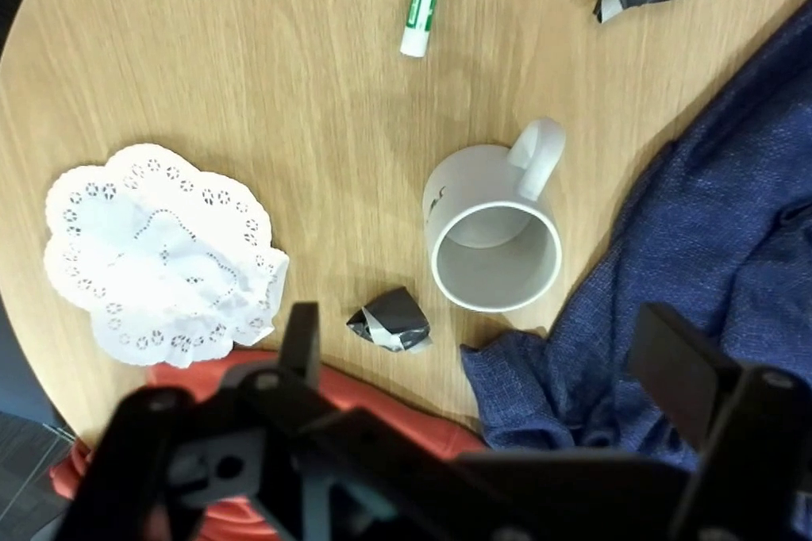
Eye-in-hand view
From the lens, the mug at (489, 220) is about 0.487 meters away.
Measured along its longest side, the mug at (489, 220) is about 0.126 meters.
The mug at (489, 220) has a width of 0.087 meters.
